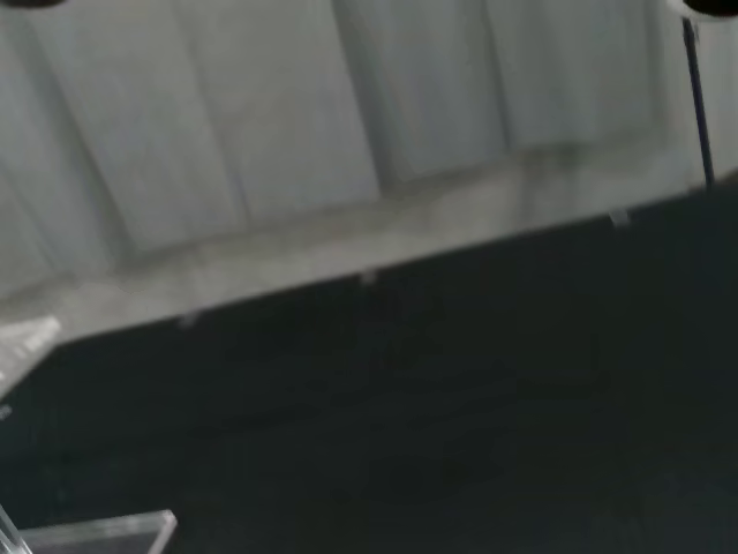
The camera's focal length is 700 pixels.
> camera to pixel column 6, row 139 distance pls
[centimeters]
approx. 79.6cm
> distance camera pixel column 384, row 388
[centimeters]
approx. 60.3cm
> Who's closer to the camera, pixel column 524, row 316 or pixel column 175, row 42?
pixel column 524, row 316
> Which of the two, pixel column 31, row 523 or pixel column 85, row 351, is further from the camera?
pixel column 85, row 351
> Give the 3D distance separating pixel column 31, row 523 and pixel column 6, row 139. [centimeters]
approx. 43.5cm
